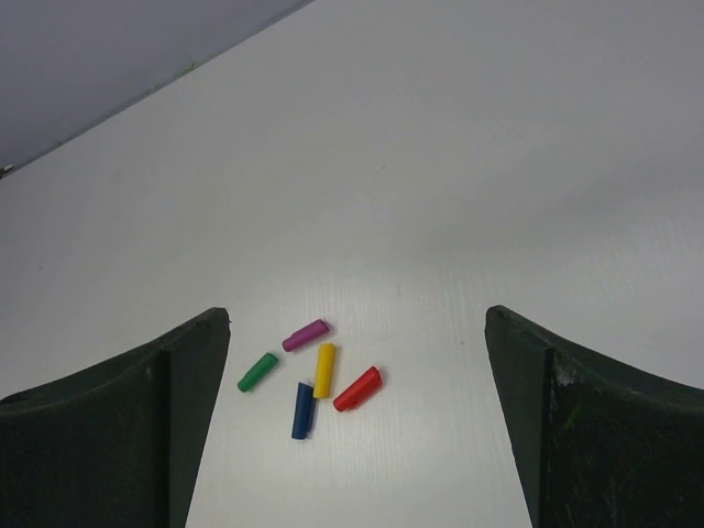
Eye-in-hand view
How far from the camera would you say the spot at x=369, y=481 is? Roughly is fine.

0.30 metres

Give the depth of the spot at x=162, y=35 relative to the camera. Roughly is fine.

0.55 metres

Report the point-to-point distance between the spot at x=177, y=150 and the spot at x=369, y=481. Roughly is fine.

0.44 metres

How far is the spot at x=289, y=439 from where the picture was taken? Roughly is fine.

0.34 metres

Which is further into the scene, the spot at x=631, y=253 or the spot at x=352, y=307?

the spot at x=352, y=307

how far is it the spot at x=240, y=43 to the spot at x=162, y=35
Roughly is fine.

0.11 metres

